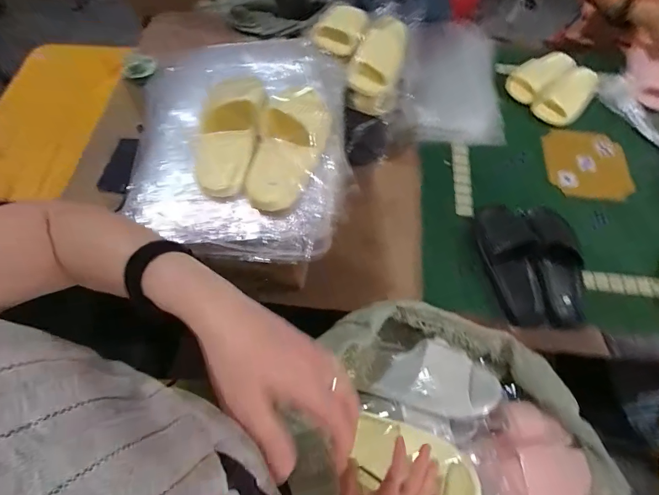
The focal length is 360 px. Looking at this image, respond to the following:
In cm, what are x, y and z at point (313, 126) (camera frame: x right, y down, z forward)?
(-2.8, -21.1, 63.6)

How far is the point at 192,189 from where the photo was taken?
606mm

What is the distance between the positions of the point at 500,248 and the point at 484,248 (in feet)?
0.11

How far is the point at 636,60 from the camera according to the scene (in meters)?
1.20

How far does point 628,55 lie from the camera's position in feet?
3.96

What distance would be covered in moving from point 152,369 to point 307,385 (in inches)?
10.74

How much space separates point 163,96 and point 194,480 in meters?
0.78

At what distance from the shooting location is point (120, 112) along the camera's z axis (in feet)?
3.22

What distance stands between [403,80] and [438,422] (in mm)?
801

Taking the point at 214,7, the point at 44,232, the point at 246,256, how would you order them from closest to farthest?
1. the point at 44,232
2. the point at 246,256
3. the point at 214,7

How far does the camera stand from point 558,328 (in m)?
0.79

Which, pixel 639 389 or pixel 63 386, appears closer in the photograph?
pixel 63 386

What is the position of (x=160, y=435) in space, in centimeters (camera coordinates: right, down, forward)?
(-14.8, 16.5, 31.9)

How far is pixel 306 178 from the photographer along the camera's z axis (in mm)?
607

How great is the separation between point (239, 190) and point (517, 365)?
636mm

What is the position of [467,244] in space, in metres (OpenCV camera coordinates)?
(0.334, -0.007, 0.881)

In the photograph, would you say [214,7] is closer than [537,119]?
No

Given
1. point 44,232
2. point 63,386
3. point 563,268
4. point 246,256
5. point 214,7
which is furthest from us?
point 214,7

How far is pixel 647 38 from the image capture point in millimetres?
1156

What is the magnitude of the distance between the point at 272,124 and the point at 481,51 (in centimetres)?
81.8

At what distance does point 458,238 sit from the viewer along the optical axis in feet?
2.96

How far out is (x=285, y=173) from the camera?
2.018 feet

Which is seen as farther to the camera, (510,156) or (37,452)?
(510,156)
